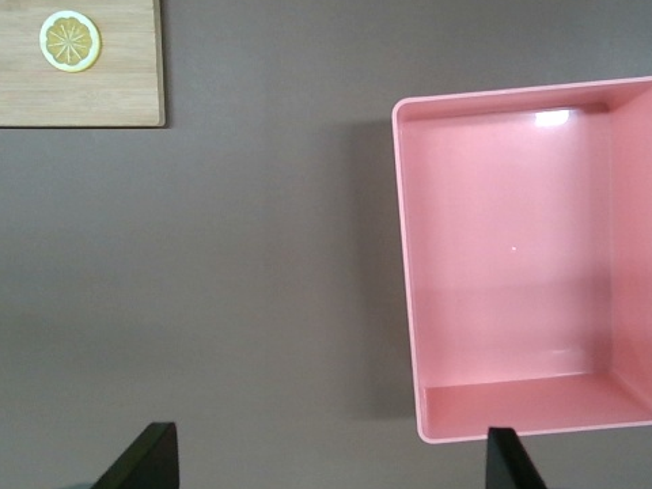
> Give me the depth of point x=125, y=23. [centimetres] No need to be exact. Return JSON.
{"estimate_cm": 54}
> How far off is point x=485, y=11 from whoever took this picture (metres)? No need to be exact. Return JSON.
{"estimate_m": 0.52}
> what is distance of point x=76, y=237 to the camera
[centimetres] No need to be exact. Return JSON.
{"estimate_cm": 60}
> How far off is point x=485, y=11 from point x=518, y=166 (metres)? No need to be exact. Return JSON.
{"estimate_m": 0.16}
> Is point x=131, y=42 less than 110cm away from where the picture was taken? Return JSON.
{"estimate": true}
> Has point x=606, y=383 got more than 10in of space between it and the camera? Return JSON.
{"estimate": true}
